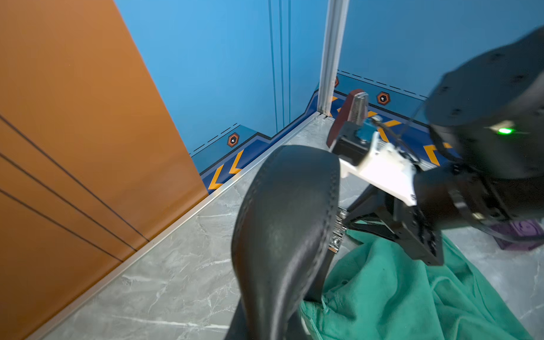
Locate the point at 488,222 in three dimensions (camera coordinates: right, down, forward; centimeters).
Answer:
(17.6, 4.0, 16.8)

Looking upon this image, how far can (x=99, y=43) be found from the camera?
296 mm

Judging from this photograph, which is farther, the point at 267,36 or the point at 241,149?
the point at 241,149

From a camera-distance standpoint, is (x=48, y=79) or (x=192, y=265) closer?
(x=48, y=79)

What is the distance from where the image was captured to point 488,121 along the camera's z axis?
11.4 cm

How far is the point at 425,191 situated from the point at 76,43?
48.0 centimetres

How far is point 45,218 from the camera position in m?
0.35

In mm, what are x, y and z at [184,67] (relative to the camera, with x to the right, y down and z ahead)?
(-182, -200, 404)

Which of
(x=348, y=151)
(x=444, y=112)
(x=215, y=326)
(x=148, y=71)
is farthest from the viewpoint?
(x=215, y=326)

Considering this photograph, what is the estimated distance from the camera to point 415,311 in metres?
0.34

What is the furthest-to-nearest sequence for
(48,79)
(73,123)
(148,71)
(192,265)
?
(192,265) → (148,71) → (73,123) → (48,79)

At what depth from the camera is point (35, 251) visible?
36.4 cm

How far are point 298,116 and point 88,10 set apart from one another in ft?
2.13

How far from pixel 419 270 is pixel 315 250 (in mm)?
410

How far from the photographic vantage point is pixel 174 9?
0.34 m

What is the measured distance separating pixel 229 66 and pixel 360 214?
42.5 centimetres

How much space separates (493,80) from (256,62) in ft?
1.64

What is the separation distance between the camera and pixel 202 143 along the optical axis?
526 mm

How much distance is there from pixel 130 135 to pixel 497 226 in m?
0.53

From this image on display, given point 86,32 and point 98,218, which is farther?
point 98,218

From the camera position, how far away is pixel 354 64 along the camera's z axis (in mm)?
703

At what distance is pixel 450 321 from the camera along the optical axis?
345 millimetres

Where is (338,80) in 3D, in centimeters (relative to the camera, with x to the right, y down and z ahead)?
(25.9, -32.8, 77.9)
